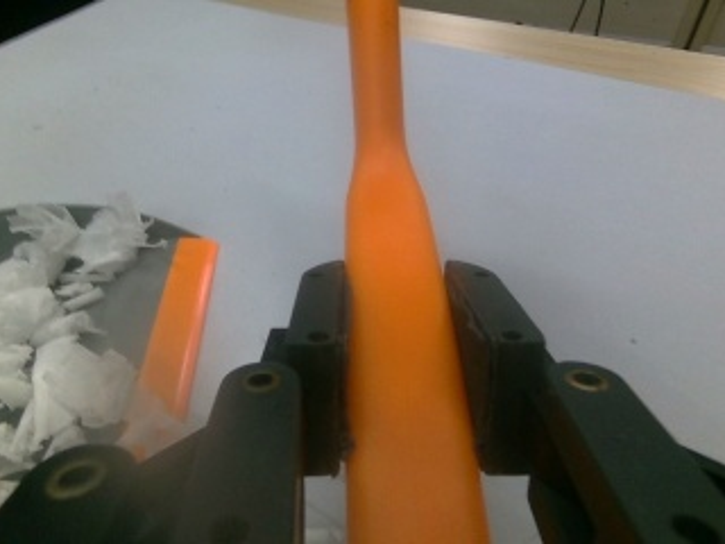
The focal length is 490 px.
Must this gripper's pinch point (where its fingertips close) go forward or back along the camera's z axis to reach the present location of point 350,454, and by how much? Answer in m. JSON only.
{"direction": "back", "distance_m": 0.034}

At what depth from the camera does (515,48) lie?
0.37 m

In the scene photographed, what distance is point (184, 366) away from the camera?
168 millimetres

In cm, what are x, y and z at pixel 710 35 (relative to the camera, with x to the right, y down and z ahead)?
(80.1, -54.6, 114.4)

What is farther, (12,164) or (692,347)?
(12,164)

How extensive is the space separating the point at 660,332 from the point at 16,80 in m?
0.43

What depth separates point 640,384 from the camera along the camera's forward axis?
159 mm

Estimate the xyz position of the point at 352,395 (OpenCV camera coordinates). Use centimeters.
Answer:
(-0.2, 2.1, 8.5)

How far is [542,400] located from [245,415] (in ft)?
0.14

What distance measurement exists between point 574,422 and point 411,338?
36mm

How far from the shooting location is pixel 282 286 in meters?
0.20

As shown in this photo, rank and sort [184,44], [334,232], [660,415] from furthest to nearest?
[184,44] → [334,232] → [660,415]

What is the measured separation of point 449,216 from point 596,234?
0.199 feet

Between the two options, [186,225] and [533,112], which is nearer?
[186,225]

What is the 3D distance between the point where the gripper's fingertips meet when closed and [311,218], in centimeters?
12.0

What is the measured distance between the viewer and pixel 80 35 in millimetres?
406

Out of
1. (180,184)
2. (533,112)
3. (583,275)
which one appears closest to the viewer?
(583,275)

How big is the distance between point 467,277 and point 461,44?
0.34 meters

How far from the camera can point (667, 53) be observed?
1.150 ft

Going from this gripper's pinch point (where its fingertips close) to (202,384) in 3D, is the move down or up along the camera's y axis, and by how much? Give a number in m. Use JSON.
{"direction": "down", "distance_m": 0.030}

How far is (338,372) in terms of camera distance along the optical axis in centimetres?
7.8

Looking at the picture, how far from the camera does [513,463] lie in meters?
0.08

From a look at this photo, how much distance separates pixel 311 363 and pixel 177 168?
216 millimetres

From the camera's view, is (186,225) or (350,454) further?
(186,225)

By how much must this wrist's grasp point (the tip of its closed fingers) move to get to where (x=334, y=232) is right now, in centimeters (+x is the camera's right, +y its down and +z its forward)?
(-1.9, -2.6, 10.4)

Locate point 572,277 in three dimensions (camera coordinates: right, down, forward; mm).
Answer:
(80, 2, 190)

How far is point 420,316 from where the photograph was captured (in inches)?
3.74
